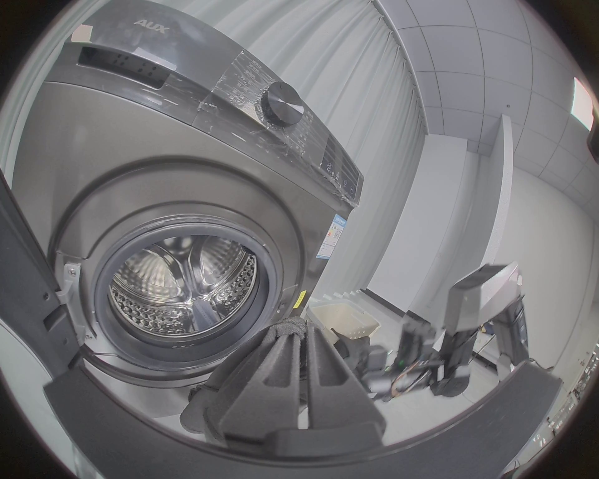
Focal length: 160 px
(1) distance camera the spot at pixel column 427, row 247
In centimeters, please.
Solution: 188.1
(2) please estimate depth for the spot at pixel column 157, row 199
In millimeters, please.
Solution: 139
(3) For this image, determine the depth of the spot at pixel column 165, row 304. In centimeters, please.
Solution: 41.3
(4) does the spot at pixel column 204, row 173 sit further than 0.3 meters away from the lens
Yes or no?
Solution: no
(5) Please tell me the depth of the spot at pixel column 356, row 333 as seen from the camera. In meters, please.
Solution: 0.794
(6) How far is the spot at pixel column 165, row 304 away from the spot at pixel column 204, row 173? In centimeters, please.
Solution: 50.6
